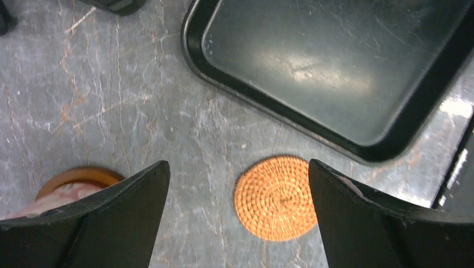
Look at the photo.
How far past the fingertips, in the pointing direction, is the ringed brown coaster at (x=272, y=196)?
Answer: about 31 mm
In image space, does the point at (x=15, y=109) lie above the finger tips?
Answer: yes
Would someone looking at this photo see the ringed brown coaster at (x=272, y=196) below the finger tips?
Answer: yes
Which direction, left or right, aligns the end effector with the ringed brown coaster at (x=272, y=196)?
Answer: right
